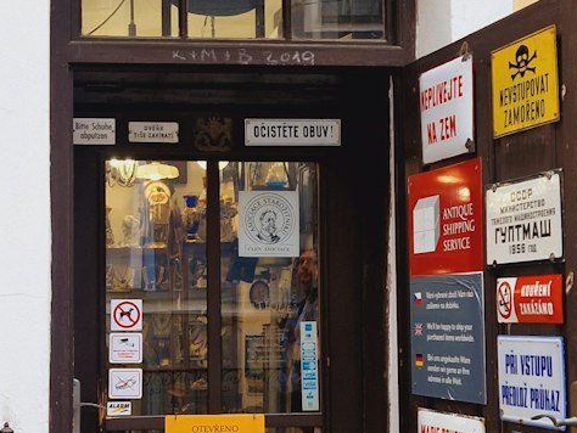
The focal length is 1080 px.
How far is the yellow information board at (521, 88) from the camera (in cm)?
294.7
